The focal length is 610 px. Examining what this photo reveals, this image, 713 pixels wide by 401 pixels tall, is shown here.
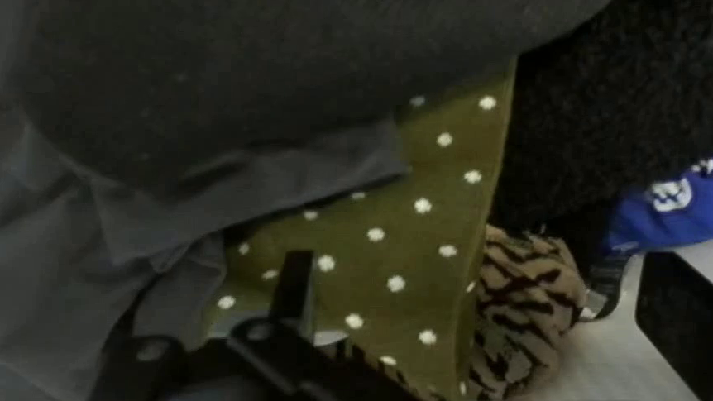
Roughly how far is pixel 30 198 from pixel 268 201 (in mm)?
95

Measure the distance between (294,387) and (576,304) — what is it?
138 millimetres

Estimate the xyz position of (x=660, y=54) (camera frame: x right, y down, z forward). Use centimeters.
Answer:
(7.7, -3.7, 15.2)

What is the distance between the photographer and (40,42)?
147 millimetres

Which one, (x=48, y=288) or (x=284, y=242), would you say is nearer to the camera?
(x=284, y=242)

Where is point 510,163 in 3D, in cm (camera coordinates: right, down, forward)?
(4.6, -1.1, 17.9)

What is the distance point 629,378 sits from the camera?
0.649 feet

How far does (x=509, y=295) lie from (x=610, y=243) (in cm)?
4.5

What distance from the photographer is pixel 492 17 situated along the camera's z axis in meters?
0.140

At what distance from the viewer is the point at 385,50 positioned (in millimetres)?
139

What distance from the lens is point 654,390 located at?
18.7 centimetres

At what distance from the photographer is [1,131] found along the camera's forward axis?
7.97 inches

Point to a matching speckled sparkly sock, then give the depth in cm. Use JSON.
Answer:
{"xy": [404, 251], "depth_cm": 16.2}

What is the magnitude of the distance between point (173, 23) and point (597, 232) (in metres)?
0.150

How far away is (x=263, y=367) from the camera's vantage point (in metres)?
0.106

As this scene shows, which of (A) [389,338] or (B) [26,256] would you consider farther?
(B) [26,256]

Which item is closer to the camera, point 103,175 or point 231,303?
point 103,175

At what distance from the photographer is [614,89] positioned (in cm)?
16.0
